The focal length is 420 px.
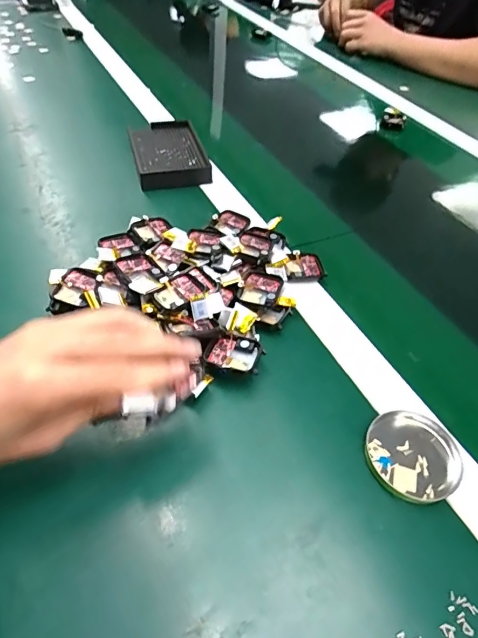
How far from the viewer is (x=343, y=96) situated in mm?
2242

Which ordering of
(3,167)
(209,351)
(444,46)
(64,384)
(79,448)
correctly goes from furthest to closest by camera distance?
1. (444,46)
2. (3,167)
3. (209,351)
4. (79,448)
5. (64,384)

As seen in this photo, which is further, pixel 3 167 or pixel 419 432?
pixel 3 167

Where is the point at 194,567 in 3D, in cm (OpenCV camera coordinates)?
(-2.7, 15.1, 25.5)

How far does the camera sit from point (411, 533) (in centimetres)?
27.5

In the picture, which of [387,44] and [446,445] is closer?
[446,445]

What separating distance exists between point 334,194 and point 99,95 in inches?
33.63

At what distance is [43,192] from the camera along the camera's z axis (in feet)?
1.65

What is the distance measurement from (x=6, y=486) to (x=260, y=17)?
1.40 meters

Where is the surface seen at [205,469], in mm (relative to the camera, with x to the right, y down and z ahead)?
(-24, 108, 300)

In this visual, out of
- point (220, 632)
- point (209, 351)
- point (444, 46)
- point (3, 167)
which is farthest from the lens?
point (444, 46)

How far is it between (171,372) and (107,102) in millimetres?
560

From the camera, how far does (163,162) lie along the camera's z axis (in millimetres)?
544

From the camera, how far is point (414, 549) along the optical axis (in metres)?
0.27

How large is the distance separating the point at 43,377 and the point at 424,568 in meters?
0.25

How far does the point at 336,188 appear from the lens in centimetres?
132.3

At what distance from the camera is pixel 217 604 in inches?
9.54

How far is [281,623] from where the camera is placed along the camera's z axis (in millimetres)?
239

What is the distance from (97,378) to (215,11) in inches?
51.28

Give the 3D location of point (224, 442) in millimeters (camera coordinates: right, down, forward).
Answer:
(-11, 93, 315)

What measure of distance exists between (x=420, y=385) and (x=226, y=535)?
28.4 centimetres

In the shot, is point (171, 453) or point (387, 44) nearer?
point (171, 453)

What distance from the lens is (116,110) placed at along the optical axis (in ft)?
2.08
